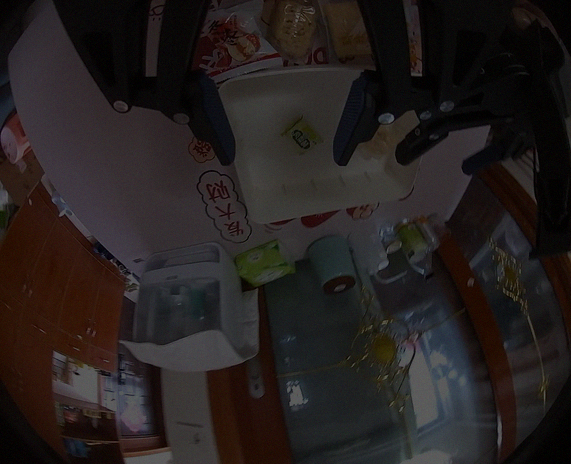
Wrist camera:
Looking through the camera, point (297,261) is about 69.5 cm away.
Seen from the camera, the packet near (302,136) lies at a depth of 34.5 cm.
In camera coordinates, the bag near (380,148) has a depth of 36.7 cm.
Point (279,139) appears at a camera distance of 35.9 cm.
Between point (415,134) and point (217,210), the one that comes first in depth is point (415,134).
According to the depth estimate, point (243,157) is 35.9 cm from the camera.
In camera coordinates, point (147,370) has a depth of 198.0 cm.
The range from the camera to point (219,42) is 19.5 cm.
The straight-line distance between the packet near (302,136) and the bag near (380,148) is 15.1 cm.
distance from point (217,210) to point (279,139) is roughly 20.5 cm
